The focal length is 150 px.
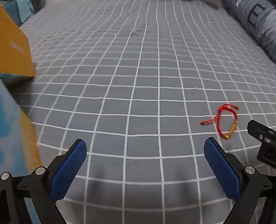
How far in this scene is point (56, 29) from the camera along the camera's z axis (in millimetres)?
545

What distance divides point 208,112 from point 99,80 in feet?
0.762

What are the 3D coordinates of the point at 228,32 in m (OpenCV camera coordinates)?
(0.459, -0.399, 0.559)

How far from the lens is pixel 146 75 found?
31.9 cm

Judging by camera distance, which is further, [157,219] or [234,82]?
[234,82]

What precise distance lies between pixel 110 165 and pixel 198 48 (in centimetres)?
45.0

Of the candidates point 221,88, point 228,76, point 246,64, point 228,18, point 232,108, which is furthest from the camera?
point 228,18

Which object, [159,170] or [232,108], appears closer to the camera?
[159,170]

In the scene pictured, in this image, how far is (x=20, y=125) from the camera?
0.163 meters

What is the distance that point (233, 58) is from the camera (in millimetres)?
400

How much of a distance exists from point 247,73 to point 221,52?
0.131 m

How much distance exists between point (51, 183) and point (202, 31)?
713 mm

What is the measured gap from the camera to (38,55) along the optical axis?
1.301 ft

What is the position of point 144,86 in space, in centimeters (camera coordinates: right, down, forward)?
(1.3, -5.2, 29.4)

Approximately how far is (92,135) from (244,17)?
3.118ft

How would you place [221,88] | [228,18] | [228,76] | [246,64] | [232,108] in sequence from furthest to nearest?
1. [228,18]
2. [246,64]
3. [228,76]
4. [221,88]
5. [232,108]

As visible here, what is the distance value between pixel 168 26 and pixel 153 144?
0.535 meters

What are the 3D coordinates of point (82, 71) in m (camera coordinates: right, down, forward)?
(-0.136, -0.096, 0.326)

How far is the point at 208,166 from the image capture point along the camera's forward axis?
0.187 metres

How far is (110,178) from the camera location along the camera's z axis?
0.589 feet

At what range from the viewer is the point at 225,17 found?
0.652 metres

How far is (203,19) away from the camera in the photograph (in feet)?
2.037

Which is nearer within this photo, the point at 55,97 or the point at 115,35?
the point at 55,97
